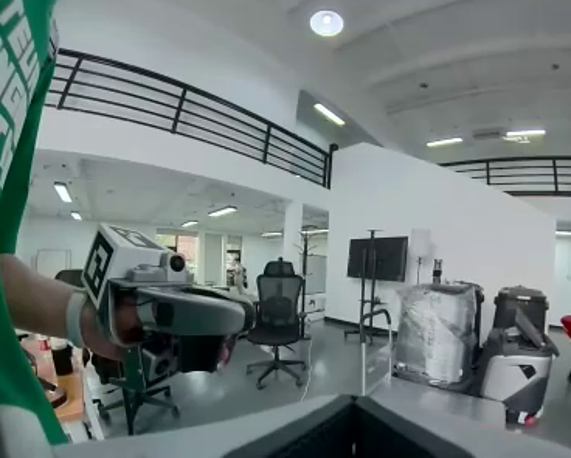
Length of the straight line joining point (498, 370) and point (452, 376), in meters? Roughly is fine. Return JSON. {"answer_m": 0.40}
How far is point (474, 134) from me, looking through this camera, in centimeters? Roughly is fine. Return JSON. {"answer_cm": 589}
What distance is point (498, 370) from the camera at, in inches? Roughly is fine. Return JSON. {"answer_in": 41}
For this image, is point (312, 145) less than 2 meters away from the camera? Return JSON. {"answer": false}
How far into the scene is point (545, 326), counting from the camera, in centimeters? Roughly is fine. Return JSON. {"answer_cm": 136}
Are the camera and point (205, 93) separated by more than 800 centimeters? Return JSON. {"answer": false}
